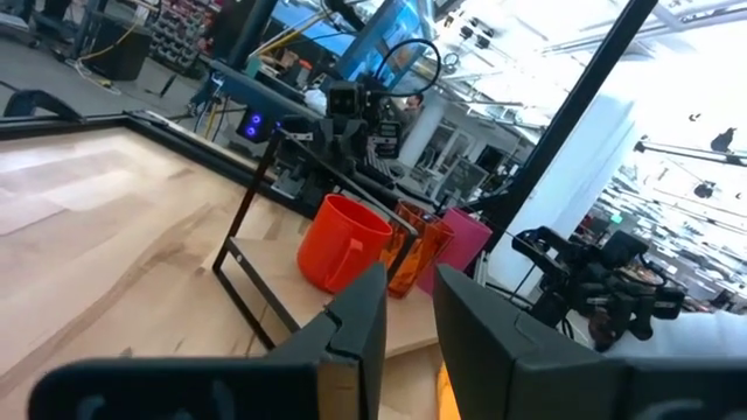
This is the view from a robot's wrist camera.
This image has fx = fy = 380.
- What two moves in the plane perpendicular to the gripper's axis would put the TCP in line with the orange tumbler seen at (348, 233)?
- Left: 4.0cm, down: 9.5cm.
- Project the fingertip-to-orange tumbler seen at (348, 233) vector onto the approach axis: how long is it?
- 25.9cm.
